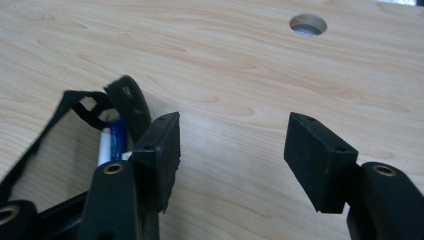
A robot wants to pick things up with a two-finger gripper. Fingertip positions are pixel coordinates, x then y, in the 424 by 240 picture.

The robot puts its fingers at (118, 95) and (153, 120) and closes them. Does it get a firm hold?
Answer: No

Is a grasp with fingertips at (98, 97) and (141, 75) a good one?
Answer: No

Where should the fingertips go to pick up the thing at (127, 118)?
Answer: [[114, 129], [161, 101]]

